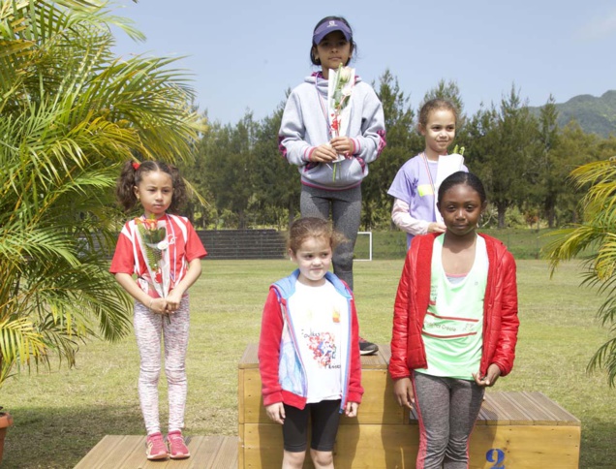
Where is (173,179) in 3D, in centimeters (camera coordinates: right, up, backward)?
(-77, 32, -408)

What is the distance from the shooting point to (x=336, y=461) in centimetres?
364

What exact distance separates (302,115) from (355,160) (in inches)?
16.6

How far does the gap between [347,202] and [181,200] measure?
0.97 meters

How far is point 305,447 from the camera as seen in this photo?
130 inches

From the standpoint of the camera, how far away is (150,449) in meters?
3.98

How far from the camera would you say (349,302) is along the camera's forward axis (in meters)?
3.30

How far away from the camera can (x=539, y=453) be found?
3631mm

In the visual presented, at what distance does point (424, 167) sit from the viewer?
4047 millimetres

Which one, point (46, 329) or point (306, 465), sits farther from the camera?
point (46, 329)

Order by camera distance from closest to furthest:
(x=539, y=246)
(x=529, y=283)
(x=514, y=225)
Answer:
(x=529, y=283) → (x=539, y=246) → (x=514, y=225)

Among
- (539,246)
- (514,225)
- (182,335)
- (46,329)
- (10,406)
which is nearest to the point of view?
(182,335)

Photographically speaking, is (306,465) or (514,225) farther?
(514,225)

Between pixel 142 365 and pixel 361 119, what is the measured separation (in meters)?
1.87

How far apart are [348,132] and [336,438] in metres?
1.69

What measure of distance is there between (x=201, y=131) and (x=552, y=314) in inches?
383

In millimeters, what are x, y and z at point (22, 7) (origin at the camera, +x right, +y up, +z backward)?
(-1880, 1497, -4668)

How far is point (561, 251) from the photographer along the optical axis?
4.57 m

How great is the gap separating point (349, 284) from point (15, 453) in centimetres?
310

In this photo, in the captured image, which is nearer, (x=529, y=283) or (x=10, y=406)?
(x=10, y=406)

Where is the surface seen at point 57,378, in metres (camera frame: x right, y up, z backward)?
(-2.77, -1.59, -7.84)

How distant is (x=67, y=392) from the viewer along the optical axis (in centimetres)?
718

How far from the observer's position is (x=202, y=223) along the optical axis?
51.5m
